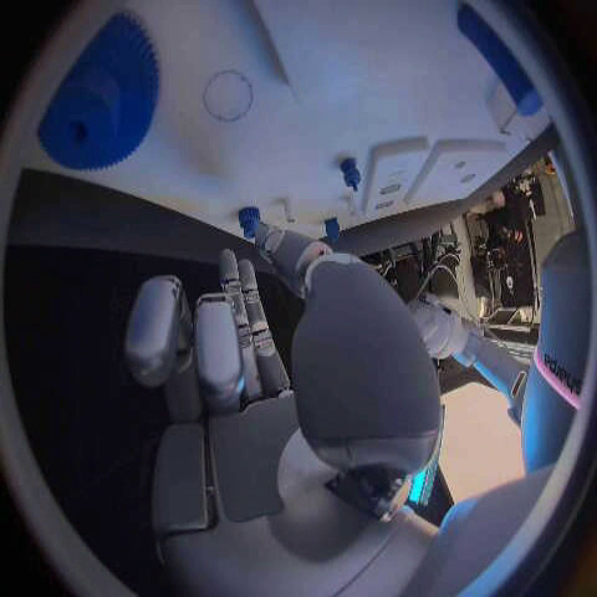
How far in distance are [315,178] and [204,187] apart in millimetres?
94

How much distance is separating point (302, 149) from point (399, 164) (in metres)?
0.09

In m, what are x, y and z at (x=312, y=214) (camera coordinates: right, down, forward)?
(0.024, -0.086, 0.202)

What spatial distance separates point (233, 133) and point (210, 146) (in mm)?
15

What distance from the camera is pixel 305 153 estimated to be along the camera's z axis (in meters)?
0.10

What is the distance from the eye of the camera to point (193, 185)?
0.10 metres

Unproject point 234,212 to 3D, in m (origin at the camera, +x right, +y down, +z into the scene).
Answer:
(-0.059, -0.069, 0.151)

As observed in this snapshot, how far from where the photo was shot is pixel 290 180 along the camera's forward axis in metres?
0.13

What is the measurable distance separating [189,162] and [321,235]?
0.24 meters

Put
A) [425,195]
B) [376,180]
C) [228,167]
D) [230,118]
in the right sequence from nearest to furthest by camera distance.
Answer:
[230,118] < [228,167] < [376,180] < [425,195]

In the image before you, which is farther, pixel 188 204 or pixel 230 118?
pixel 188 204

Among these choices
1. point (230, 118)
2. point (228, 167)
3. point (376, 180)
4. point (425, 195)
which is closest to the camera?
point (230, 118)

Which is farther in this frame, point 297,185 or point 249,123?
point 297,185

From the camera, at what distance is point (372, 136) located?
9.2cm

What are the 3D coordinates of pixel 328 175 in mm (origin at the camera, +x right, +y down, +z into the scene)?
(31, -89, 134)

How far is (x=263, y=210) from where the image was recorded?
0.17 meters

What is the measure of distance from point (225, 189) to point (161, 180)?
5.1cm

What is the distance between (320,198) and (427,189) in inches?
5.77

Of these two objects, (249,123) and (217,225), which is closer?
(249,123)

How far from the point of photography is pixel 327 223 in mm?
223

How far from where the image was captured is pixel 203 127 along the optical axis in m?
0.06

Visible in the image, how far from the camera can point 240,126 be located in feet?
0.23

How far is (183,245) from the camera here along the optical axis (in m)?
0.19
